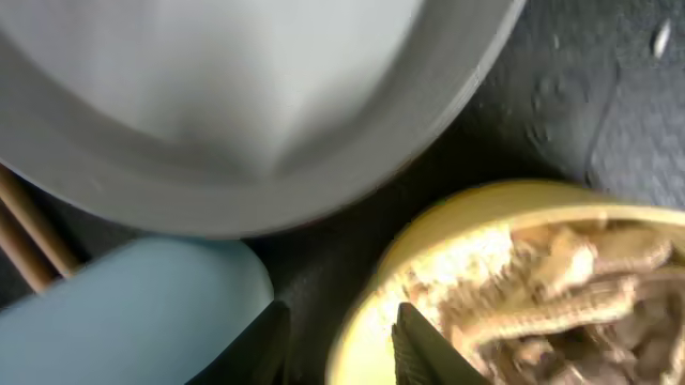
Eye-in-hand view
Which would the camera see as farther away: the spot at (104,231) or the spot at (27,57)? The spot at (104,231) is further away.
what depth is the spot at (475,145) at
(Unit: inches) Looks like 4.4 inches.
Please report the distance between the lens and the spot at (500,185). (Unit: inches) Depth: 4.4 inches.
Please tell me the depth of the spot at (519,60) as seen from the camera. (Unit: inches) 3.9 inches.
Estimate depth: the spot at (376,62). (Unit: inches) That's 4.1 inches.
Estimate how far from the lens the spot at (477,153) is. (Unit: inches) Looks like 4.4 inches.
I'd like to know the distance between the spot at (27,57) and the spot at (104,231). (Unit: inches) I'd say 2.7 inches.
